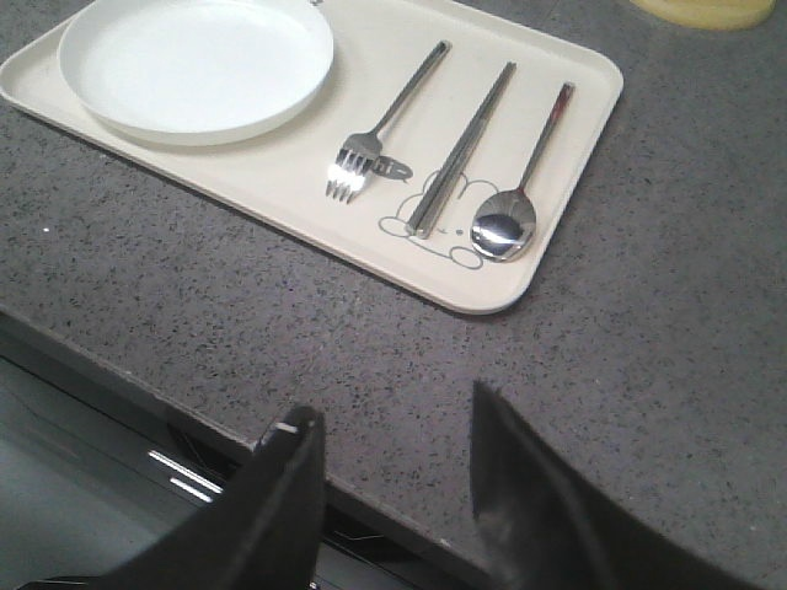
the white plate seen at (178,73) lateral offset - Left: 15.6 cm.
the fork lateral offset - Left: 2.4 cm.
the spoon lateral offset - Right: 6.4 cm.
